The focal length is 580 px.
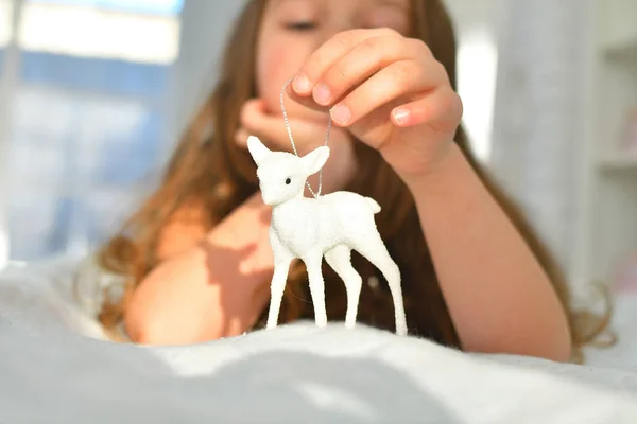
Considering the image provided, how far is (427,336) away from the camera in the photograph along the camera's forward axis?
37 centimetres

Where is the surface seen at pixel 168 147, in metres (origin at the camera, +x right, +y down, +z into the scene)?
(-0.63, -0.27, 2.42)

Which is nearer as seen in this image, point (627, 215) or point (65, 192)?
point (627, 215)

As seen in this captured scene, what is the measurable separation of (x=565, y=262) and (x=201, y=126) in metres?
0.92

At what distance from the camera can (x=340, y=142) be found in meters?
0.51

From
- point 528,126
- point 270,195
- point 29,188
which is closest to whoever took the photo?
point 270,195

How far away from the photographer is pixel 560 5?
57.2 inches

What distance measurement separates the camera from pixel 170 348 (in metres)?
0.28

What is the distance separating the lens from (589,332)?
2.08 feet

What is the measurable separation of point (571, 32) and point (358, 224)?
1370mm

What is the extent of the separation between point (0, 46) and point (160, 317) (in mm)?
2417

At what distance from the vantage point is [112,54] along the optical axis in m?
2.53

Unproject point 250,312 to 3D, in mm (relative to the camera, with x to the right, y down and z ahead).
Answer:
(-55, 81, 469)

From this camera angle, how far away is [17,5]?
2.44m

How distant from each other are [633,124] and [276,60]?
1.16 meters

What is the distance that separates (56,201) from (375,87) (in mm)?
2373

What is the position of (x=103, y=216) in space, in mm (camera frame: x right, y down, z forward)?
(-877, 19, 2359)

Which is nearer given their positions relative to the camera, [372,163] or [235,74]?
[372,163]

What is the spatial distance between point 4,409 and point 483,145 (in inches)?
54.7

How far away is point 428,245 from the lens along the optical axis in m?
0.45

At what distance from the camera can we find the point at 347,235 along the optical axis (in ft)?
1.10

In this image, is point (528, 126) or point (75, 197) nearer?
point (528, 126)

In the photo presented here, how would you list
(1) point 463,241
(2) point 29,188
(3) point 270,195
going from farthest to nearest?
(2) point 29,188, (1) point 463,241, (3) point 270,195
